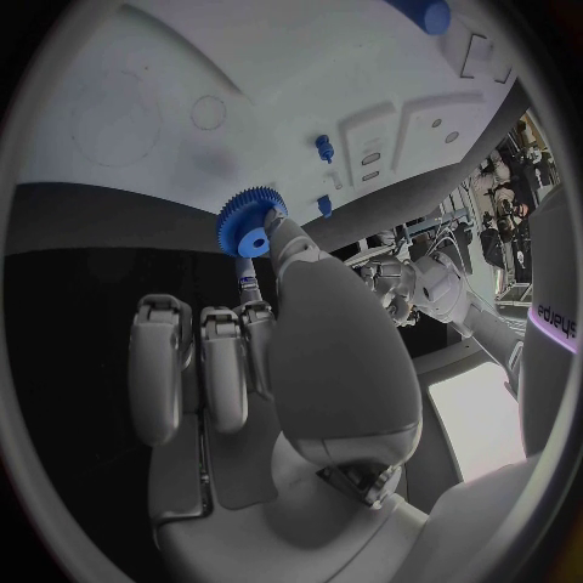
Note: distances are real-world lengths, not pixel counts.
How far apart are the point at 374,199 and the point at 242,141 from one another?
290mm

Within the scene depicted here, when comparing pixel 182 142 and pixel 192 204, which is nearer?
pixel 182 142

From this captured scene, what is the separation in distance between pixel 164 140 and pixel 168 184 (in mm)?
42

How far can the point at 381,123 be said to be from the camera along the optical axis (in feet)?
0.33

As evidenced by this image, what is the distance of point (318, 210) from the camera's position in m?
0.27

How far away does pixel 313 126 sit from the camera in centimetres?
11.0

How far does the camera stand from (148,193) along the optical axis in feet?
0.35

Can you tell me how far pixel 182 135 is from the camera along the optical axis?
0.258 ft

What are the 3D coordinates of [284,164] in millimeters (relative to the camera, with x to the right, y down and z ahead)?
(-2, -102, 145)

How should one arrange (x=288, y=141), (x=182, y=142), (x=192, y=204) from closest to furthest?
(x=182, y=142) → (x=288, y=141) → (x=192, y=204)

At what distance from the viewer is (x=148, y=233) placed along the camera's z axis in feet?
0.54

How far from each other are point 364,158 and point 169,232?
0.26 m

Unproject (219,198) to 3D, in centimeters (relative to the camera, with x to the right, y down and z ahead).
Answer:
(-7.4, -8.2, 16.1)

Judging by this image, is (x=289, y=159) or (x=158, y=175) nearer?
(x=158, y=175)

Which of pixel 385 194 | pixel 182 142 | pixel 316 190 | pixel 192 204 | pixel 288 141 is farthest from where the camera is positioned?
pixel 385 194

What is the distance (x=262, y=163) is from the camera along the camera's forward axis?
0.14 metres

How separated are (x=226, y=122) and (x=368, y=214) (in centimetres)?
37.5

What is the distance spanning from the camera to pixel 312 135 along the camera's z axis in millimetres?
118

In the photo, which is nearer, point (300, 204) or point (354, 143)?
point (354, 143)

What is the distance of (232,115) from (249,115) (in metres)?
0.01

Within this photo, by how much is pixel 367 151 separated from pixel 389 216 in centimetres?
35.4

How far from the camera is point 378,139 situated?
0.12m

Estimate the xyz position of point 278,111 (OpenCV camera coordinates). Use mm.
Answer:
(-6, -103, 90)
